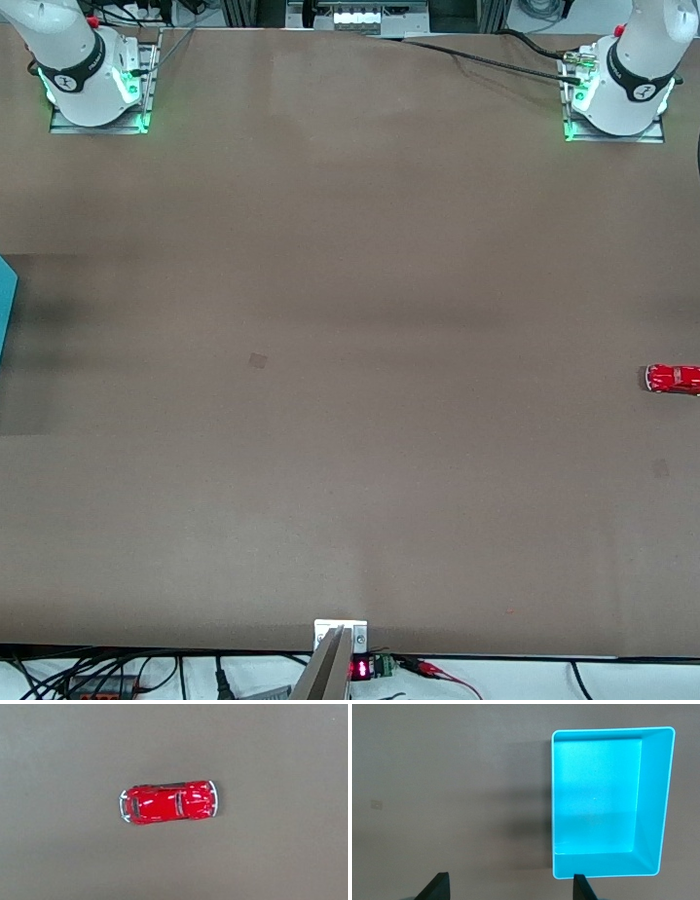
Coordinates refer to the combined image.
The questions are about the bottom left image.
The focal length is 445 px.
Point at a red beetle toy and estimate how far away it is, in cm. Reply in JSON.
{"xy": [168, 800], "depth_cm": 52.1}
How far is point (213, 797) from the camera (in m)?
0.530
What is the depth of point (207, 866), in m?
0.559
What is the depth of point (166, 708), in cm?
53.2
